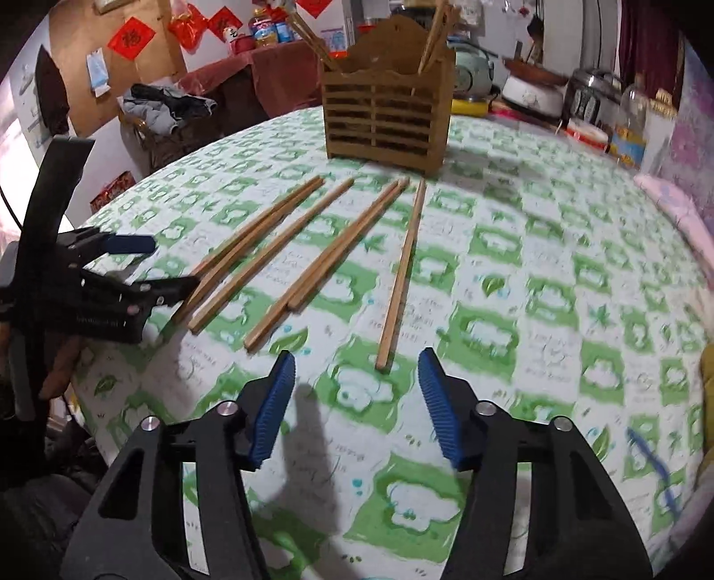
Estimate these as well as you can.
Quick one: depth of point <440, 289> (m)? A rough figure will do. 0.17 m
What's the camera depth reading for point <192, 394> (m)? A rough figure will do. 0.12 m
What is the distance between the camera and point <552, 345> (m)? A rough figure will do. 0.13 m
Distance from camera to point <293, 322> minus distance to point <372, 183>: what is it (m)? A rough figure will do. -0.12 m
